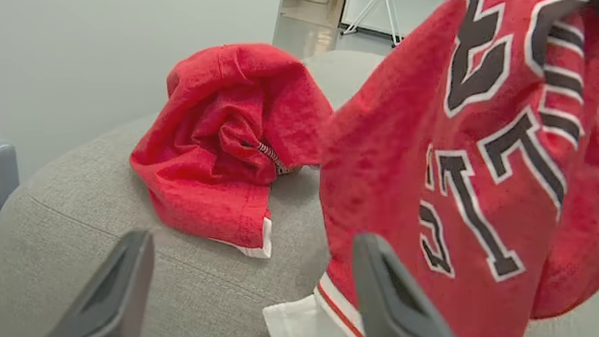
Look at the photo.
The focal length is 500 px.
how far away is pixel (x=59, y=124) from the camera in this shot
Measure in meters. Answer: 0.784 m
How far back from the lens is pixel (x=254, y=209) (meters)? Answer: 0.378 m
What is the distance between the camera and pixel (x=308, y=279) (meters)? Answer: 0.365 m
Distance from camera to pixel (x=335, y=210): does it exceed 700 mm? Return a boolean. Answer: false
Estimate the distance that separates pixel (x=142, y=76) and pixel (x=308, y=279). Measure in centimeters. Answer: 71.8 cm
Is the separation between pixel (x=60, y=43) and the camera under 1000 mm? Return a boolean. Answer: true
